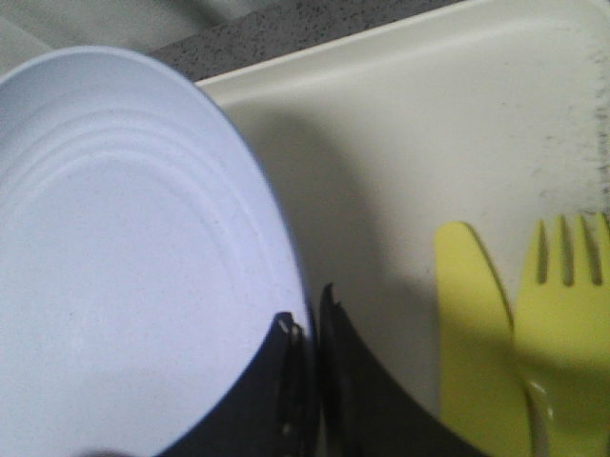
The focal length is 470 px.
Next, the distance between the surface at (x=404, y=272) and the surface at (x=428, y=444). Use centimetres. roughly 9 centimetres
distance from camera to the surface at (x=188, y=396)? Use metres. roughly 0.15 metres
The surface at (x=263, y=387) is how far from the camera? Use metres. roughly 0.08 metres
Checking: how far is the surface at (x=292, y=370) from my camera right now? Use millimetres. roughly 85 millimetres
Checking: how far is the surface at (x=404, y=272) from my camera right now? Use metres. roughly 0.15 metres
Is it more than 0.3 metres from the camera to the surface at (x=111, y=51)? no
